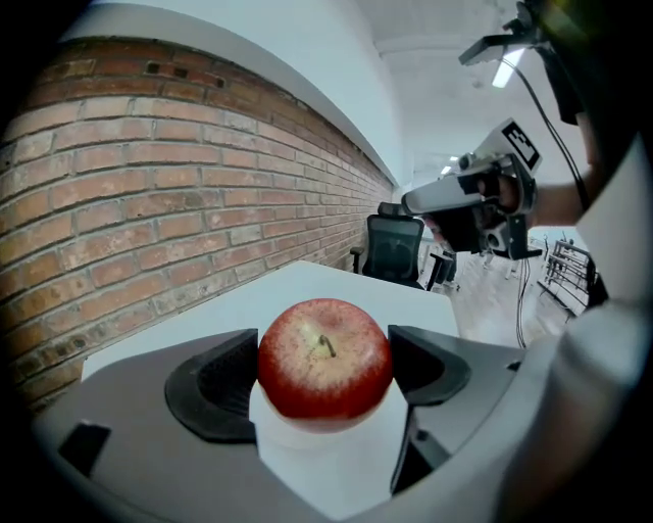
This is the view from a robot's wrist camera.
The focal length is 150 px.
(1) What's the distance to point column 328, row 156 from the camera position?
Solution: Roughly 714mm from the viewpoint.
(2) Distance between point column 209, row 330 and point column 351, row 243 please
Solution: approx 1073mm
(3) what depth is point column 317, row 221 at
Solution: Estimated at 754mm.
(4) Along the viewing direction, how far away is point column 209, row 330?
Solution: That's 274mm.
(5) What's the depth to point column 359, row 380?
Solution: The camera is 54mm from point column 359, row 380.
